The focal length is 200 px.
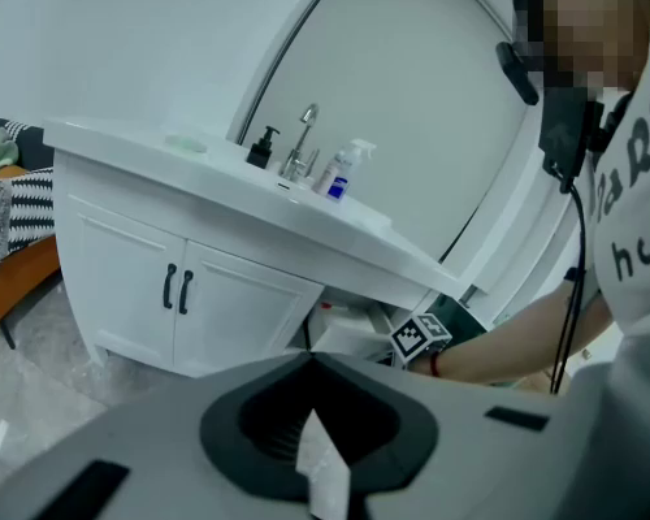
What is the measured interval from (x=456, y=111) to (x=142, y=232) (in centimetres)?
150.8

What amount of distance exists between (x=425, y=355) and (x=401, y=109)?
1.09 meters

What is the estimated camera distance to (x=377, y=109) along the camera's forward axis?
0.81m

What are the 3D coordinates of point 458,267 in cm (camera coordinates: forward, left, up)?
(130.1, -97.8, -5.2)

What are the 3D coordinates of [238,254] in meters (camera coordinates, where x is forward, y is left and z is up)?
(0.343, 0.160, 0.011)

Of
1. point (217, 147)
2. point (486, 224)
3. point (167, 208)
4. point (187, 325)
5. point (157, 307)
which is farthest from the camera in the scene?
point (486, 224)

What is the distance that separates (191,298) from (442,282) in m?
0.58

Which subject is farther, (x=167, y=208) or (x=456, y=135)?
(x=456, y=135)

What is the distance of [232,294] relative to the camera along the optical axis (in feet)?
1.26

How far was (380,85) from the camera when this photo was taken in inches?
29.54

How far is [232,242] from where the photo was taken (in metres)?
0.33

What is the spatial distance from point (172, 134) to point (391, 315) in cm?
89.5

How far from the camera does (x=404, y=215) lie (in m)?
1.16

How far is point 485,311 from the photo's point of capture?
1783mm

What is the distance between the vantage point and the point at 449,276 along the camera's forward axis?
0.45 metres

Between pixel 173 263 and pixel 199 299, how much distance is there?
9.7 cm

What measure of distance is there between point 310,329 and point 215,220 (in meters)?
0.33

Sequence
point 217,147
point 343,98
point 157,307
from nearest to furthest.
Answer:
1. point 157,307
2. point 217,147
3. point 343,98

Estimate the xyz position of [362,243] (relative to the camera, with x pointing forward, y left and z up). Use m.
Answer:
(0.341, -0.065, 0.028)

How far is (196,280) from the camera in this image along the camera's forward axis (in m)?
0.35

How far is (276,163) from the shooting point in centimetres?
66.4

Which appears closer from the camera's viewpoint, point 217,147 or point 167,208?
point 167,208

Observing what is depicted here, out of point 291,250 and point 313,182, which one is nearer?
point 291,250
